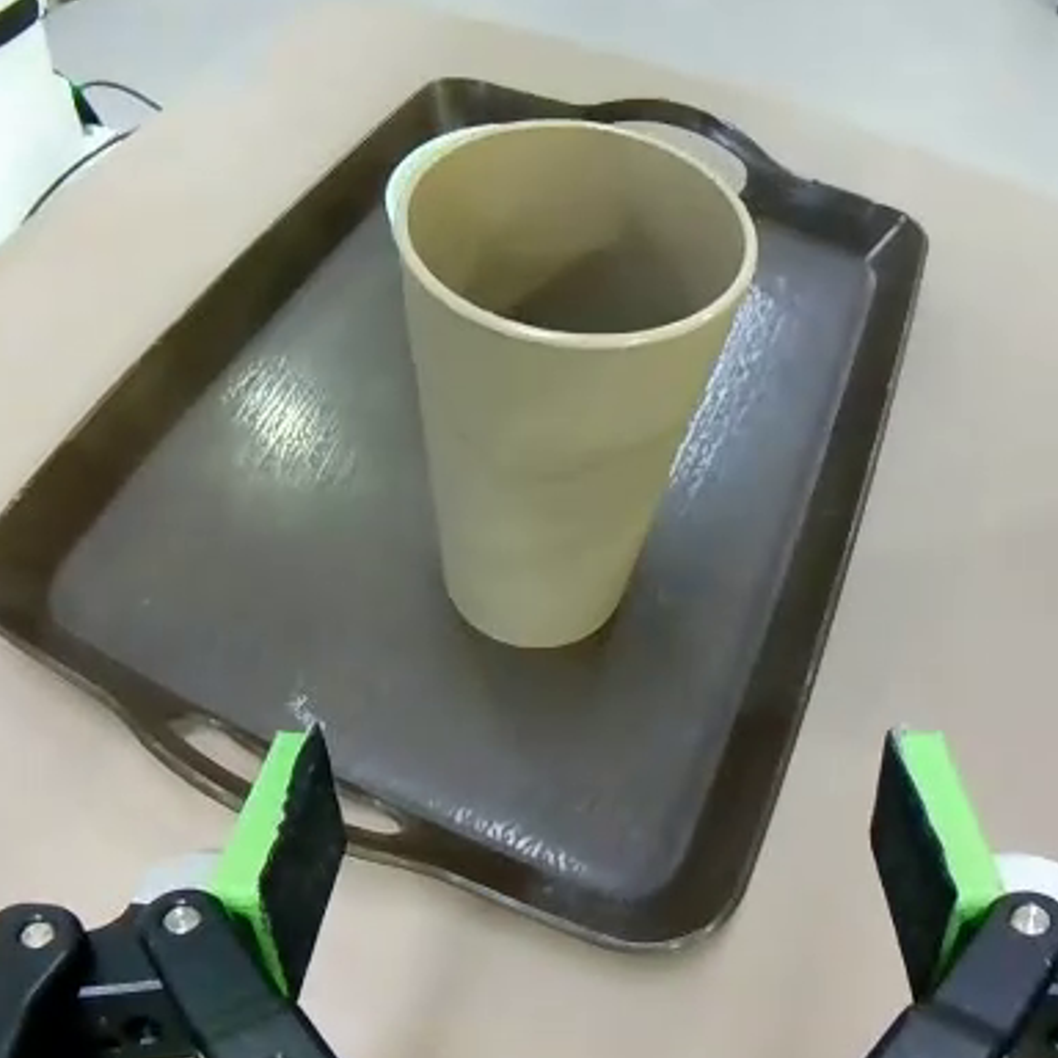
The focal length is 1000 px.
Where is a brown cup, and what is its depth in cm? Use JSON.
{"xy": [566, 376], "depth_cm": 21.7}
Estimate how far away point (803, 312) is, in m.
0.473
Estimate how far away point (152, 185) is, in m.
0.497
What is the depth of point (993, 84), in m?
2.530
